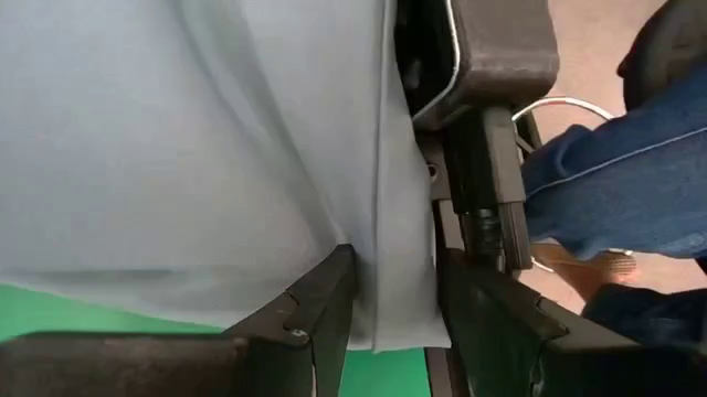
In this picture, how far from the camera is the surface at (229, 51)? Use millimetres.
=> 116 millimetres
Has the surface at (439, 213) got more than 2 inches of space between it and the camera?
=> yes
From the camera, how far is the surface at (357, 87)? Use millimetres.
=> 106 millimetres
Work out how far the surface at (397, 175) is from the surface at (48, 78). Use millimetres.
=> 113 millimetres
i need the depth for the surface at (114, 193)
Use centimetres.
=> 11.7 centimetres
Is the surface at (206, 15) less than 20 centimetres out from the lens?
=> yes
